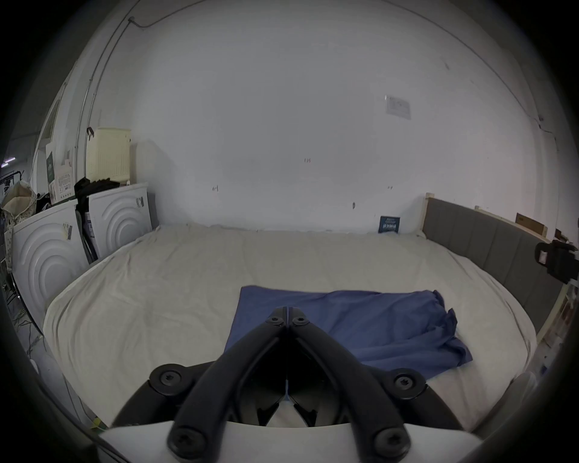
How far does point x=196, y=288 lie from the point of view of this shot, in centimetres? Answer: 48.0
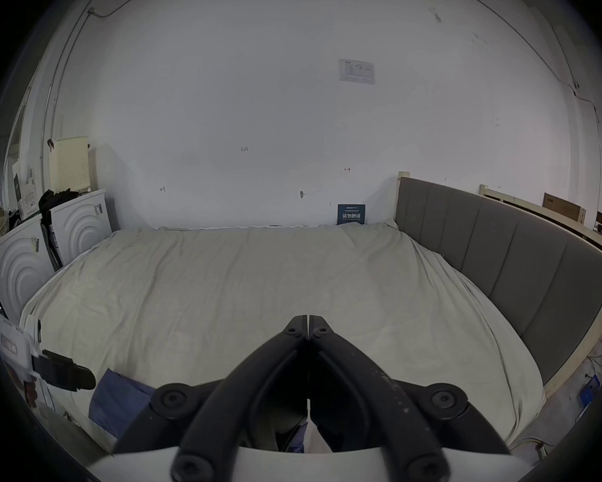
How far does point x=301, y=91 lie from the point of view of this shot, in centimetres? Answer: 91.0
